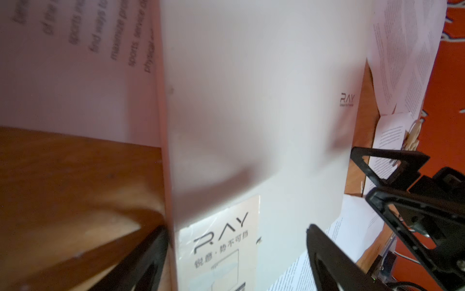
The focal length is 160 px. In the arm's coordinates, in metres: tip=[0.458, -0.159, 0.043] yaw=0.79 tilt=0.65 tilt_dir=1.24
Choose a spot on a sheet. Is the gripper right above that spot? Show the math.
Sheet: at (78, 49)
Going straight down, the gripper lands at: (217, 216)
Error right in the image ≈ -0.057 m
Error up in the image ≈ 0.089 m
Image right, in the arm's axes = (cos(yaw), sin(yaw)) = (cos(0.79), sin(0.79)) = (0.704, 0.710)
Image up, in the arm's axes = (-sin(yaw), cos(yaw)) = (-0.710, 0.704)
Move = error right × image right + error up × image up = -0.057 × (0.704, 0.710) + 0.089 × (-0.710, 0.704) = (-0.103, 0.022) m
New position = tip + move = (0.458, -0.159) + (-0.103, 0.022) = (0.355, -0.137) m
Distance to move = √((-0.103)² + 0.022²) = 0.105 m
Lined up (within 0.02 m)? 0.105 ≥ 0.02, so no
